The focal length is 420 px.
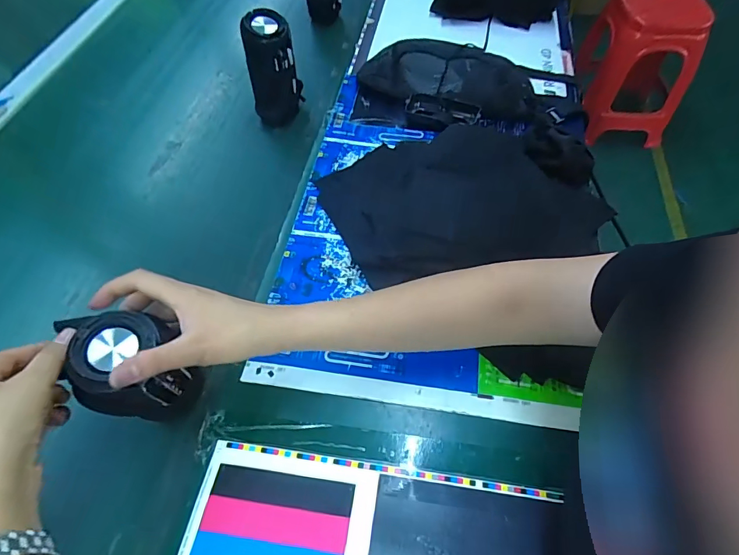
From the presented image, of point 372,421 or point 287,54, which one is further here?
point 287,54

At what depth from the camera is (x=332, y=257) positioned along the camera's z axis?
51.3cm

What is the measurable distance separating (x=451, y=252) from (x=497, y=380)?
0.484 ft

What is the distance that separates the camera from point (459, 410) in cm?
41.0

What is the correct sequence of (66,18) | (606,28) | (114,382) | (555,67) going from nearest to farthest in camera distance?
(114,382) < (555,67) < (66,18) < (606,28)

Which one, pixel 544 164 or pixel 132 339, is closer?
pixel 132 339

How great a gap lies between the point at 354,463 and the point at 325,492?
34mm

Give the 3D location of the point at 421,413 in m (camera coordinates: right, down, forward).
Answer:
(0.052, 0.134, 0.410)

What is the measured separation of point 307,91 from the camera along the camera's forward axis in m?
0.671

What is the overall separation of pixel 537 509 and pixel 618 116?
152.1cm

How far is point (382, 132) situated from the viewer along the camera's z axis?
0.633m

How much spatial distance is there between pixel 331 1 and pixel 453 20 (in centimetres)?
22.8

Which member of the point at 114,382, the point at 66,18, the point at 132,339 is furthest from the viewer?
the point at 66,18

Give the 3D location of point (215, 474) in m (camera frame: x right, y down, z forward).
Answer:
(-0.139, 0.179, 0.387)

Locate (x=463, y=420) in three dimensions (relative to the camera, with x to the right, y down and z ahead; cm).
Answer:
(9.2, 14.0, 40.5)

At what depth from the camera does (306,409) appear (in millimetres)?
416

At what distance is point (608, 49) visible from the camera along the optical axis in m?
1.272

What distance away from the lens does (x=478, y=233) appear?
46.0 cm

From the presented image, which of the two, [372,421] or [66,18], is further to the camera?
[66,18]

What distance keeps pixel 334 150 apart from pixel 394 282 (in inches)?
9.53

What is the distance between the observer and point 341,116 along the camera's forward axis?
2.137 ft

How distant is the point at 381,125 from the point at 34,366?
0.517 metres

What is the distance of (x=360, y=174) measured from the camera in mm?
563
